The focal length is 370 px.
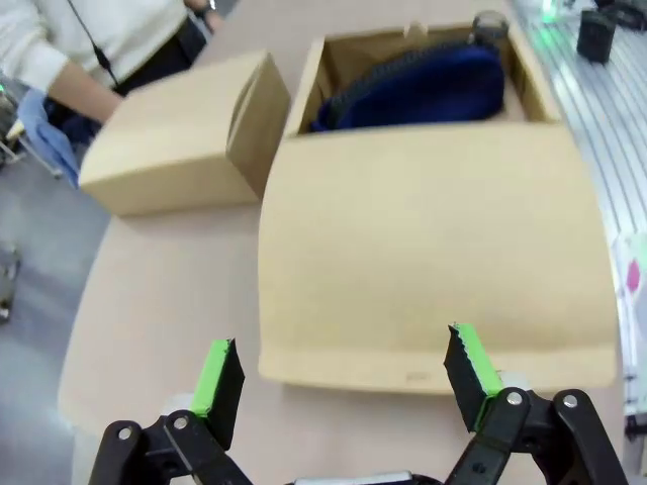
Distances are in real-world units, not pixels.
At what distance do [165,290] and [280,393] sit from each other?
180 millimetres

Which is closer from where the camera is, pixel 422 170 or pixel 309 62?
pixel 422 170

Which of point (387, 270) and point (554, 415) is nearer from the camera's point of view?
point (554, 415)

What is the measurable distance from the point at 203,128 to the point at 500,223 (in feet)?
0.96

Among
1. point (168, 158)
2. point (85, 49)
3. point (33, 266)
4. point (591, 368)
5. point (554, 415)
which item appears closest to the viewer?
point (554, 415)

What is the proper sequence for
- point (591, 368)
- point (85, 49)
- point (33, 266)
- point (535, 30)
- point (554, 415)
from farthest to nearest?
1. point (33, 266)
2. point (535, 30)
3. point (85, 49)
4. point (591, 368)
5. point (554, 415)

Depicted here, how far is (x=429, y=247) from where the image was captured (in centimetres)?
23.1

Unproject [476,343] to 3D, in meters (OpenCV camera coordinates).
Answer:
(0.053, 0.033, 0.116)

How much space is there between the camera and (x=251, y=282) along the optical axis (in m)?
0.35

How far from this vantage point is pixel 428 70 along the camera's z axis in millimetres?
318

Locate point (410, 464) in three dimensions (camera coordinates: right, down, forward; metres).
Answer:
(0.066, 0.164, 0.239)

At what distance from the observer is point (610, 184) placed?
1.403 feet

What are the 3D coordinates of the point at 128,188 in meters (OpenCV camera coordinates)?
(-0.231, -0.071, 0.390)

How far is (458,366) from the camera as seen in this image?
0.12 m

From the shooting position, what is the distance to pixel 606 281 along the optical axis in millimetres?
174

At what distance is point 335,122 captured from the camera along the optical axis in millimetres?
332

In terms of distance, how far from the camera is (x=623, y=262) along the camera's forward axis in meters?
0.37

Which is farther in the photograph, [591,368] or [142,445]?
[591,368]

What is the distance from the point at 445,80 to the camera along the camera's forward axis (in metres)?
0.33

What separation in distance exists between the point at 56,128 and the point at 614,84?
239.0 centimetres

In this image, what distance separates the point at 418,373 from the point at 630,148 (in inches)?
22.36

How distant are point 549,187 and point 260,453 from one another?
303 millimetres

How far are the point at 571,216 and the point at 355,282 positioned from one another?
151mm
